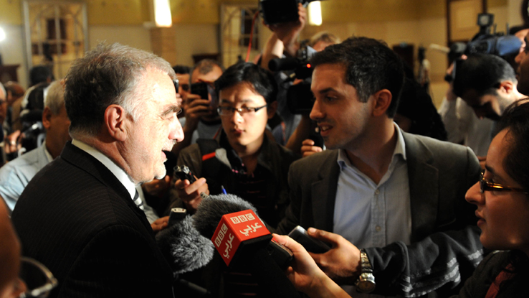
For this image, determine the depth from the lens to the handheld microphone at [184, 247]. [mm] Seen from the camera, the handheld microphone at [184, 247] lies at a depth of 1262 mm.
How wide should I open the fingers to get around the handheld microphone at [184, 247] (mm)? The handheld microphone at [184, 247] has a width of 90 mm.
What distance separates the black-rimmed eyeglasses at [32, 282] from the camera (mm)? The depth of the black-rimmed eyeglasses at [32, 282] is 728 mm.
